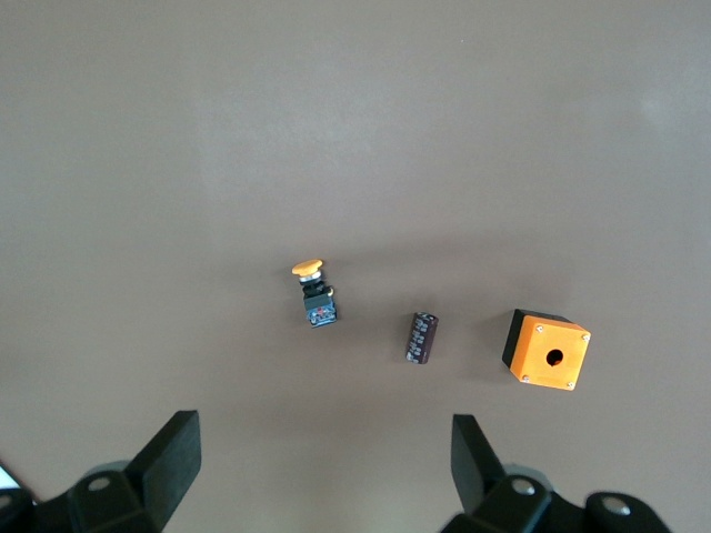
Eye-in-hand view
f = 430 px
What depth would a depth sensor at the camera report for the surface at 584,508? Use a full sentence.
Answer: The range from the camera to the surface at 584,508 is 10 centimetres.
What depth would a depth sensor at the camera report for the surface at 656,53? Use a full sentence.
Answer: The range from the camera to the surface at 656,53 is 51 centimetres.
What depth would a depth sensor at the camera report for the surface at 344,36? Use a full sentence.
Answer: The range from the camera to the surface at 344,36 is 50 centimetres.
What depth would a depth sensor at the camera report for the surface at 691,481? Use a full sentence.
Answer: The range from the camera to the surface at 691,481 is 63 centimetres.
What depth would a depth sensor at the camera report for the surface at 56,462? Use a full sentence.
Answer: The range from the camera to the surface at 56,462 is 60 centimetres.
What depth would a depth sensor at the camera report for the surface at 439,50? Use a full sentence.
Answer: The range from the camera to the surface at 439,50 is 51 centimetres.
